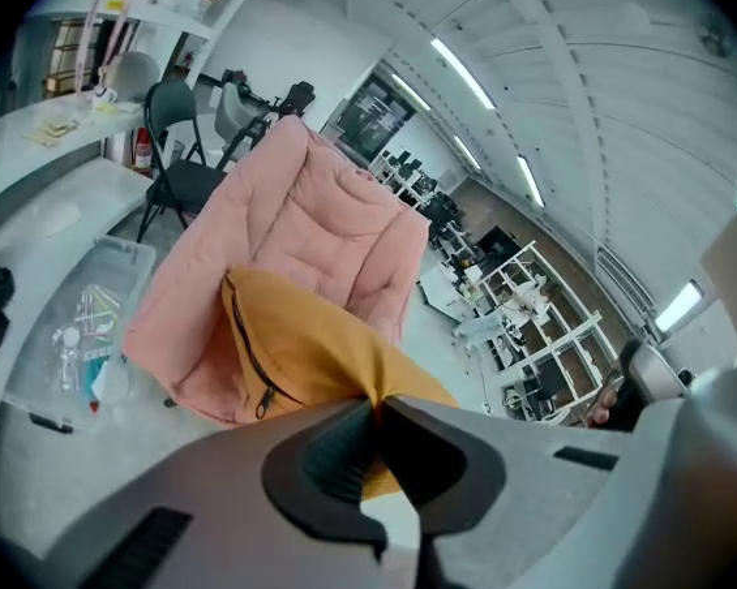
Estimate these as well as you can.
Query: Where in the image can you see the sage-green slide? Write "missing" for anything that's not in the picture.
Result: missing
